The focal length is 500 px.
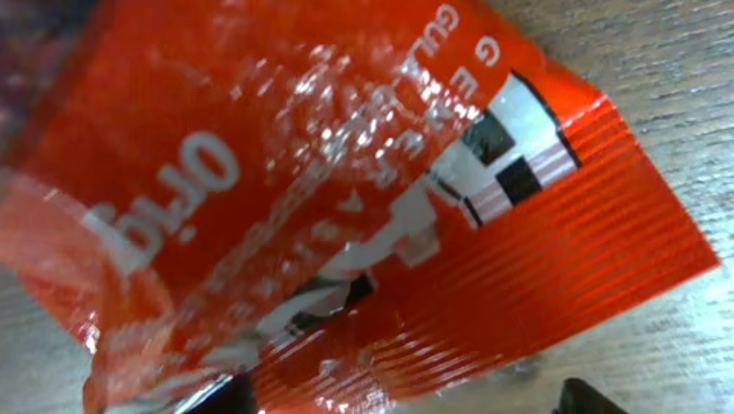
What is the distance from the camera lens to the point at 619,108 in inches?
3.06

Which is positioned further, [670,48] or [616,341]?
[616,341]

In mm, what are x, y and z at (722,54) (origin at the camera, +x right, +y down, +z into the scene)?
(54, -23, 72)

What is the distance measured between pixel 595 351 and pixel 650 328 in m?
0.011

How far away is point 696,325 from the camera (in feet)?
0.296

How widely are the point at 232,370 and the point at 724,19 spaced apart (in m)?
0.093

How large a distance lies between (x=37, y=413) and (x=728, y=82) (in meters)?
0.164

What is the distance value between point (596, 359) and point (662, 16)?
0.213ft

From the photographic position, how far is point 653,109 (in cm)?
7.7

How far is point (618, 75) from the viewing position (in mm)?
76

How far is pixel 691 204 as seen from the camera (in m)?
0.081

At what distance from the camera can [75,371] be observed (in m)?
0.119

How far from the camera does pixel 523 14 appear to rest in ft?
0.245

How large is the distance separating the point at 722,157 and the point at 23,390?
0.518ft

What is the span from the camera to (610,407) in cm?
7.6

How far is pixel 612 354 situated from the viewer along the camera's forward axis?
0.314 ft

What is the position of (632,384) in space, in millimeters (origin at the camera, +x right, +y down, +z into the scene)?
(55, 37, 98)

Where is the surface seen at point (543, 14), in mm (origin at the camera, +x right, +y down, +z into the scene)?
(27, -29, 74)

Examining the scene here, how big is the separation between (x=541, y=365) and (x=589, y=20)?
0.218 ft
